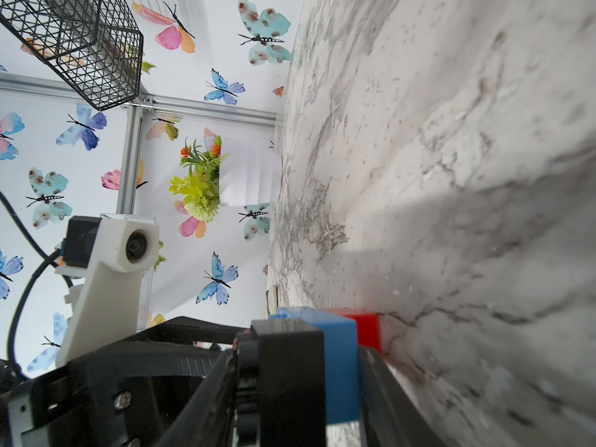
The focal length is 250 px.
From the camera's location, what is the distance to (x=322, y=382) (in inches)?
2.76

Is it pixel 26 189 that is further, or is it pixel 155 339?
pixel 26 189

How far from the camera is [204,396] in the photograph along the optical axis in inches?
2.77

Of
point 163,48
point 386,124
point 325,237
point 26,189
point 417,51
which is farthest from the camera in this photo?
point 26,189

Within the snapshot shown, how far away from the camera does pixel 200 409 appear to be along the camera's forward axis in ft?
0.217

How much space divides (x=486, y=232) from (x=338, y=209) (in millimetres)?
111

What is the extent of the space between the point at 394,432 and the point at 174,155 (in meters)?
0.790

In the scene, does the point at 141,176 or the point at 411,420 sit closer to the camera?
the point at 411,420

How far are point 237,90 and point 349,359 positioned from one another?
68.8 centimetres

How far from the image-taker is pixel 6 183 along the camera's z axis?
0.635 meters

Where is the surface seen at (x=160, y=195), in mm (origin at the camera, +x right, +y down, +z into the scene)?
(-392, -74, 702)

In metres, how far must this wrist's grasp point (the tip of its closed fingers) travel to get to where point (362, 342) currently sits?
0.032

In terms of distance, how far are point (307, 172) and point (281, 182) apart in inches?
8.65

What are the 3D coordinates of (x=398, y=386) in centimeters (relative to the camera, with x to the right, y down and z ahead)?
(3.0, 4.5, 7.6)

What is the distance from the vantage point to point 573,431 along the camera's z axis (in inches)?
1.89

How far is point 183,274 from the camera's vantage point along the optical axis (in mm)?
704

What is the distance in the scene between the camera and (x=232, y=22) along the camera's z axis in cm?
45.0

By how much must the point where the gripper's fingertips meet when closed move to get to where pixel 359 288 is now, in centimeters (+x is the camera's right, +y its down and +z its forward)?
(3.5, -1.8, 4.1)

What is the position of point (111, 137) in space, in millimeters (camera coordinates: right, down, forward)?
(-523, -226, 688)

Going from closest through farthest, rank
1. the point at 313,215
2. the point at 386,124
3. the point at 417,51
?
the point at 417,51 → the point at 386,124 → the point at 313,215

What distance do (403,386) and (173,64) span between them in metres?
0.690

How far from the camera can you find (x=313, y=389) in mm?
69

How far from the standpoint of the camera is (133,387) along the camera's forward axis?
114 millimetres

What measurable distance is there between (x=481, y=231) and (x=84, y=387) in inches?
6.39

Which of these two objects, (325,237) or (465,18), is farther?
(325,237)

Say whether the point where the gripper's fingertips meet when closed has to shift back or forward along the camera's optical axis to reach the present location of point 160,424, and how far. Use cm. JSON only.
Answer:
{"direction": "forward", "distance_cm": 2.7}

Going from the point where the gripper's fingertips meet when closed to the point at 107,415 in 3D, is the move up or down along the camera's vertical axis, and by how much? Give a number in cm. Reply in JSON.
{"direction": "down", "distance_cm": 2.6}
